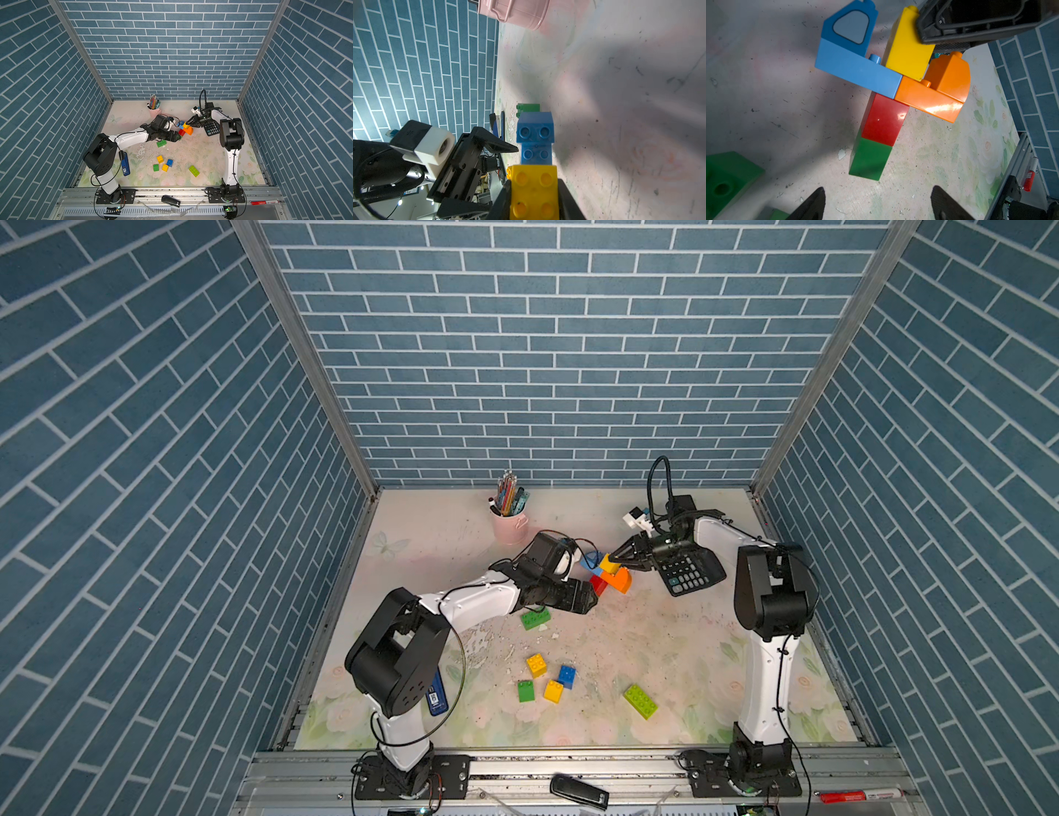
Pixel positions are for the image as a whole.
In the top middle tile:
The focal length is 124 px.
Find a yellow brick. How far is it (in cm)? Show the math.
Location: (534, 190)
Endpoints: (511, 193), (557, 191)
Span in the image = √((557 − 511)² + (193 − 191)²) = 46 px
True span ≈ 3.0 cm
Distance from the camera = focal length × true span ÷ span in the image = 124 × 3.0 ÷ 46 = 8.1 cm
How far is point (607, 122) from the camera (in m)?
0.139
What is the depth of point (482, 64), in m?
0.701
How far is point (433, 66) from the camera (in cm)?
62.0
